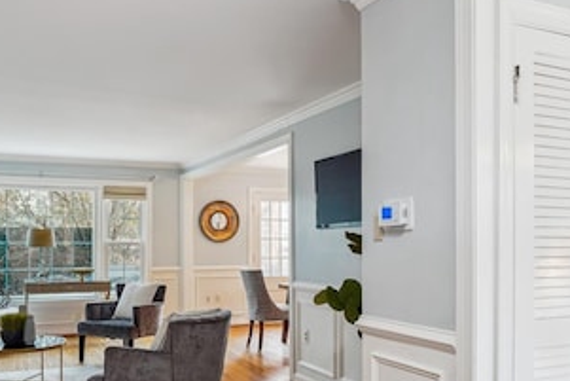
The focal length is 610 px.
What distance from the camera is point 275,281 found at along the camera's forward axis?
30.9 ft

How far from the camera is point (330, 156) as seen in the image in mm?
4908

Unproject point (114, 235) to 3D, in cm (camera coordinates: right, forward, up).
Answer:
(-236, 839, -65)

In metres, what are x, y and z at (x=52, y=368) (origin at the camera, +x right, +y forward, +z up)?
(-2.27, 5.76, -1.74)

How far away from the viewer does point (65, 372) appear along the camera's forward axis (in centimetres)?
557

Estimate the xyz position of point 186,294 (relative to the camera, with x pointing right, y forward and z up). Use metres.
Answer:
(-1.42, 8.64, -1.51)

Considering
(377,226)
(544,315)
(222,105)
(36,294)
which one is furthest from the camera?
(36,294)

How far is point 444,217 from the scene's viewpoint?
7.51 feet

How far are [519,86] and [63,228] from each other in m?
7.01

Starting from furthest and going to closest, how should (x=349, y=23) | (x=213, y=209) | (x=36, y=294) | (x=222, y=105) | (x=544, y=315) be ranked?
1. (x=213, y=209)
2. (x=36, y=294)
3. (x=222, y=105)
4. (x=349, y=23)
5. (x=544, y=315)

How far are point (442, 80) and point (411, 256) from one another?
69 centimetres

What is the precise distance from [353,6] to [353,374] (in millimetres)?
2680

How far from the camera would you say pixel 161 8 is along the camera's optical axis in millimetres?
3136

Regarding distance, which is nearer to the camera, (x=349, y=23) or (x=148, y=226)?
(x=349, y=23)

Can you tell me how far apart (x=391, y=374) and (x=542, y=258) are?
77cm

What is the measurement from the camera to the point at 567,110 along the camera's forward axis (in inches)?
94.2

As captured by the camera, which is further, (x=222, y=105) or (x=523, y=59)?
(x=222, y=105)

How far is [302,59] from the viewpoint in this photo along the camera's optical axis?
3.96 meters

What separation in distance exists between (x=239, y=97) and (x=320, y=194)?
1.01 metres

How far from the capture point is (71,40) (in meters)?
3.61

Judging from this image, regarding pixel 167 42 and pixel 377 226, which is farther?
pixel 167 42

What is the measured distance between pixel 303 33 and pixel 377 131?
0.99 metres

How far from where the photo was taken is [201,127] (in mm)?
6112
